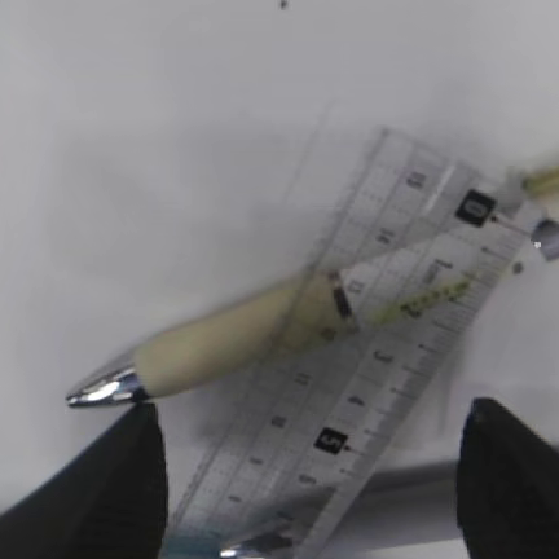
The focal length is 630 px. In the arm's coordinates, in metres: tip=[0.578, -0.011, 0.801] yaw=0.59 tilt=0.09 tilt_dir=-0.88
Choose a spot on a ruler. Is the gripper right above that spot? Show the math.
Ruler: pixel (378, 390)
Spot straight below the gripper: (309, 420)
Gap right in the picture: about 0.012 m
Gap up in the picture: about 0.010 m
Picture right, in the arm's axes = (cos(yaw), sin(yaw)) = (cos(0.59), sin(0.59)) = (0.831, 0.556)
Picture up, in the arm's axes = (-sin(yaw), cos(yaw)) = (-0.556, 0.831)
Move = gap right * picture right + gap up * picture up = 0.012 * (0.831, 0.556) + 0.010 * (-0.556, 0.831) = (0.004, 0.015) m
New position = tip + move = (0.578, -0.011) + (0.004, 0.015) = (0.582, 0.004) m
Distance to move = sqrt(0.004^2 + 0.015^2) = 0.016 m
Lined up (within 0.02 m)? 0.016 < 0.02, so yes
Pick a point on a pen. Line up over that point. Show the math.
Pen: pixel (250, 339)
Spot straight below the gripper: (309, 420)
Gap right in the picture: about -0.010 m
Gap up in the picture: about 0.019 m
Picture right, in the arm's axes = (cos(yaw), sin(yaw)) = (cos(0.59), sin(0.59)) = (0.831, 0.556)
Picture up, in the arm's axes = (-sin(yaw), cos(yaw)) = (-0.556, 0.831)
Move = gap right * picture right + gap up * picture up = -0.010 * (0.831, 0.556) + 0.019 * (-0.556, 0.831) = (-0.019, 0.010) m
New position = tip + move = (0.578, -0.011) + (-0.019, 0.010) = (0.559, -0.001) m
Distance to move = sqrt((-0.019)^2 + 0.010^2) = 0.021 m
Lined up before the move (within 0.02 m)? 0.021 >= 0.02, so no
